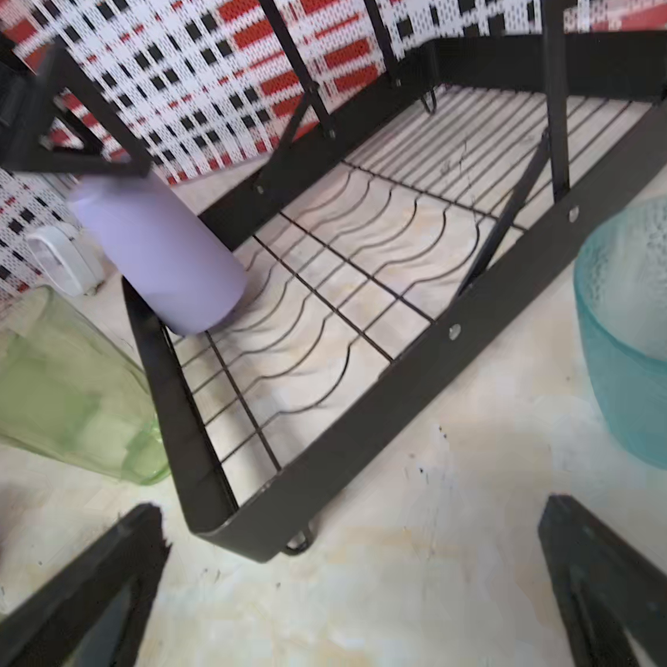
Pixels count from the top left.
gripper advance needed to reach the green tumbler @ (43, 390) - 115 mm.
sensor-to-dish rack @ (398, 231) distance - 347 mm.
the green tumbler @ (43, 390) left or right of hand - Left.
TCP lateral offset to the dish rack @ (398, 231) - Right by 44 mm.
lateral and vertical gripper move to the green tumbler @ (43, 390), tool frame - Left by 169 mm, down by 48 mm.
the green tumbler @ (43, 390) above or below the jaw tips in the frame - Above.
